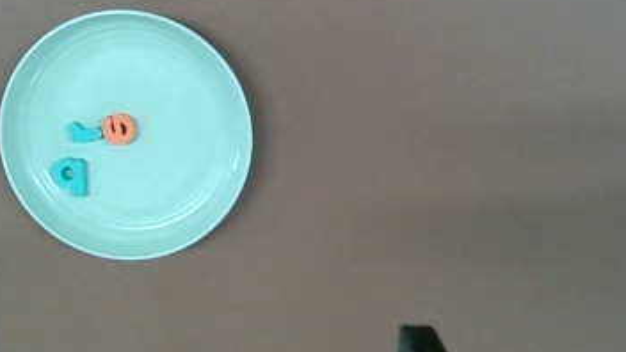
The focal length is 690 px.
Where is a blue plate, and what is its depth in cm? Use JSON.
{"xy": [162, 189], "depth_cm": 55.9}
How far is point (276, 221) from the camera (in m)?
0.563
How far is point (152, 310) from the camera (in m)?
0.580
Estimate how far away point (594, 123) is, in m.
0.540
